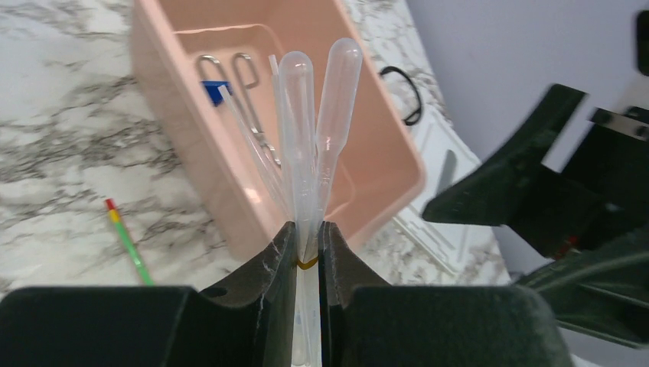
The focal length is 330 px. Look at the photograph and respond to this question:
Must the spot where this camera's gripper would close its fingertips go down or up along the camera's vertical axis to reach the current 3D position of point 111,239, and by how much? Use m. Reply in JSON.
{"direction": "down", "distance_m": 0.029}

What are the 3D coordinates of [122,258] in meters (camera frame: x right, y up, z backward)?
(-0.189, -0.066, -0.303)

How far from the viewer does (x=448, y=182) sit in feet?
2.078

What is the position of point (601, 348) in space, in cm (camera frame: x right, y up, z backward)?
(54.7, -32.1, -65.4)

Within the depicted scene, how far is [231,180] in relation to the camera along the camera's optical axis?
0.783ft

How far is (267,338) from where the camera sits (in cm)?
6.3

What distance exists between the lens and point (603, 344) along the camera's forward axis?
651 mm

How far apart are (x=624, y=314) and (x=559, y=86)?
132 mm

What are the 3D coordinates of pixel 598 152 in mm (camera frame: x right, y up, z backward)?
(162, 21, -196)

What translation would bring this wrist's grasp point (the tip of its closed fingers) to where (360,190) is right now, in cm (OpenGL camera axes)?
(4.9, 1.4, -27.9)

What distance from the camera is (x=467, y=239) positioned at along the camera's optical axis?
2.055 feet

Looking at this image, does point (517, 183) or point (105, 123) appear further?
point (105, 123)

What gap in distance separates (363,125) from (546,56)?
46.1cm

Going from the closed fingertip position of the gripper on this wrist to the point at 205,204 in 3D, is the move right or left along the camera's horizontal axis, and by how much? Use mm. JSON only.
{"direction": "left", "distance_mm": 126}

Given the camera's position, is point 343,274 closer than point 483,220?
Yes

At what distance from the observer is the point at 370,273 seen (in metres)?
0.088

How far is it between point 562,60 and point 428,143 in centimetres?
28.2

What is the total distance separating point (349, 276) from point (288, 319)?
0.032 metres

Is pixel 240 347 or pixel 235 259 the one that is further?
pixel 235 259

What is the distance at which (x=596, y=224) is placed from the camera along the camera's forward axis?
0.194 meters

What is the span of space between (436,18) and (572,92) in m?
0.653

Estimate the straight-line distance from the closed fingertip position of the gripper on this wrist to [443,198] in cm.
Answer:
9.8

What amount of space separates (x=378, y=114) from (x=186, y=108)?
0.204 meters

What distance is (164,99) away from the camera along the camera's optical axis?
0.983 ft

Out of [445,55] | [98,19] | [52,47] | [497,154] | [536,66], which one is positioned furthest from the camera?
[445,55]

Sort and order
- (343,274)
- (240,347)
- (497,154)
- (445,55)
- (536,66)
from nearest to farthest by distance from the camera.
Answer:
(240,347) < (343,274) < (497,154) < (536,66) < (445,55)

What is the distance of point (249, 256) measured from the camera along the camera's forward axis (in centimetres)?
31.8
